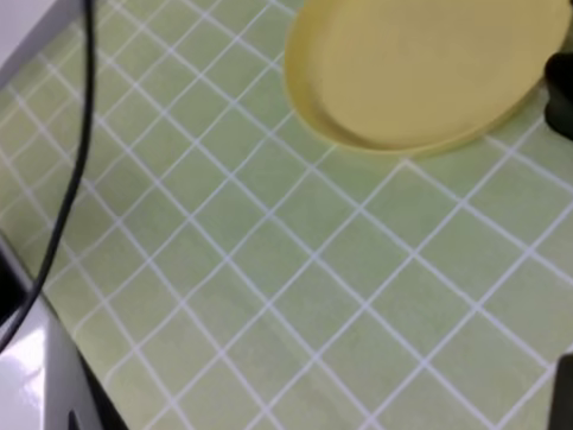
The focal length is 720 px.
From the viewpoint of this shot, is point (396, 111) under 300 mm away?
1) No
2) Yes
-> 1) No
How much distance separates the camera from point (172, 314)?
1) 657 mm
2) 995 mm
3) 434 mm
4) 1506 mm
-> 3) 434 mm
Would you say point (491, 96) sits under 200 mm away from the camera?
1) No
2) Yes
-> 1) No
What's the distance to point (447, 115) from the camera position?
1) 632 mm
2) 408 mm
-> 2) 408 mm
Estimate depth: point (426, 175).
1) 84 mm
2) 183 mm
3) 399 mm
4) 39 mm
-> 3) 399 mm
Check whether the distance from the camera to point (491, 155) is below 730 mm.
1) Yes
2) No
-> 1) Yes
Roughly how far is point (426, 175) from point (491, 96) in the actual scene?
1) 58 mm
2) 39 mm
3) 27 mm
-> 1) 58 mm
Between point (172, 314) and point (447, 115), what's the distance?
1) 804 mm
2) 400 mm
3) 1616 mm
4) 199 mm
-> 4) 199 mm
